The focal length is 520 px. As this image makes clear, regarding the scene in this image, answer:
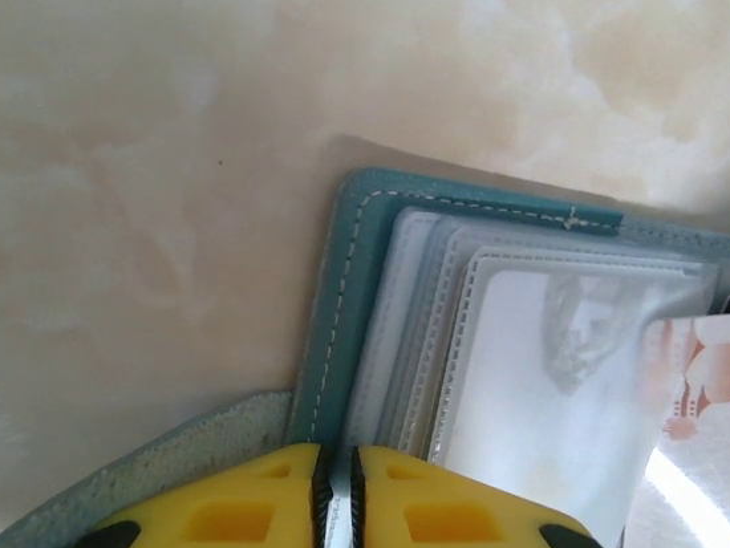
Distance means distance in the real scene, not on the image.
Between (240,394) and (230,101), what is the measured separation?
47 millimetres

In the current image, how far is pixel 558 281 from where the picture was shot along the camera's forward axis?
8.9 cm

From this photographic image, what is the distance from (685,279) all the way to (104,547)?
10.7 cm

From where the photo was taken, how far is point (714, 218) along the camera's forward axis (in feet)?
0.379

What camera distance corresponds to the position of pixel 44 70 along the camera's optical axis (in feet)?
0.206

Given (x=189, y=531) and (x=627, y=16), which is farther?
(x=627, y=16)

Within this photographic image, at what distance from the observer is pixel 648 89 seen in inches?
3.85

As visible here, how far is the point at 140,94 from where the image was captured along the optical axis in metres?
0.068

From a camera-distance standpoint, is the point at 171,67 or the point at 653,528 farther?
the point at 653,528

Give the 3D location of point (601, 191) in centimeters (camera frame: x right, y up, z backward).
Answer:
(4.5, 1.6, -10.2)

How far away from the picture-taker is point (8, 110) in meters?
0.063

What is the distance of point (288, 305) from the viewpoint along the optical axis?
85 mm

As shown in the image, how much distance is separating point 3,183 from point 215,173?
0.090ft

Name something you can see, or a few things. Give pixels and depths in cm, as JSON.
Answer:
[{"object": "white card", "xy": [705, 401], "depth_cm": 10.4}, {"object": "teal card holder", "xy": [335, 303], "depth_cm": 8.4}]

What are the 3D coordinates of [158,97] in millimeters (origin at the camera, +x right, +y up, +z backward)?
(-28, 24, -69)

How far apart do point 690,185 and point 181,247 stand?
101 millimetres

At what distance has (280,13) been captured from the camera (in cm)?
7.1
